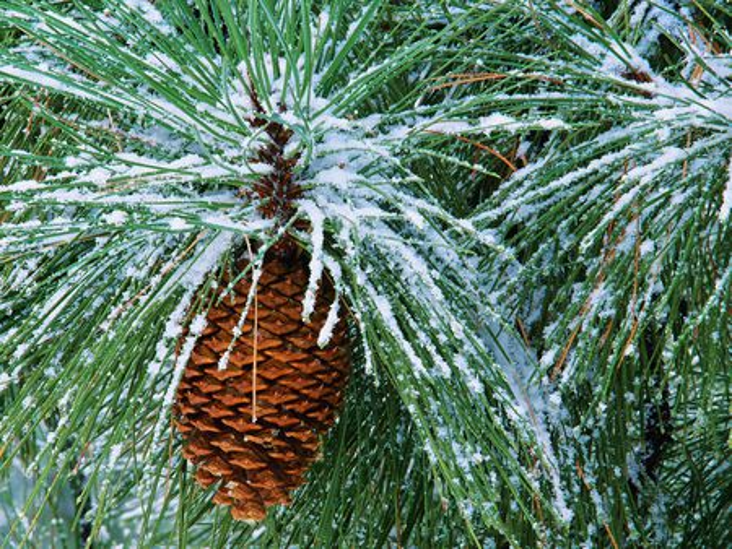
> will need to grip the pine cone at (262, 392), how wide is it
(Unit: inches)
2.8
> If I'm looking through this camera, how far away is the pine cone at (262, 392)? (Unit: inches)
27.9
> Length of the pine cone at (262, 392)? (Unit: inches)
4.8
